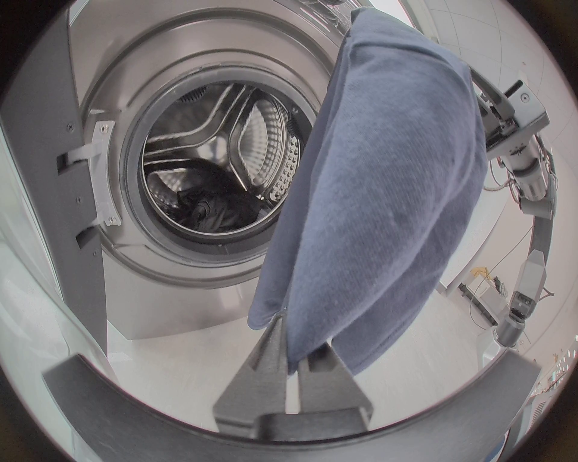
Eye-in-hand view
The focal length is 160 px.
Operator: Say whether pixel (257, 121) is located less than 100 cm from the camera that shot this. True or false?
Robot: True
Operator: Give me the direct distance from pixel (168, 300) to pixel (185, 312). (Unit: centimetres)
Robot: 7
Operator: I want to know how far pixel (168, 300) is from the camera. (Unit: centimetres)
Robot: 26
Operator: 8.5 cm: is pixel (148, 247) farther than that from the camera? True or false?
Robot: True
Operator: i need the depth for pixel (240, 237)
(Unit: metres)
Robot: 0.34
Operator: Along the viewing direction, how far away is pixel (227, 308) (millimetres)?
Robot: 394
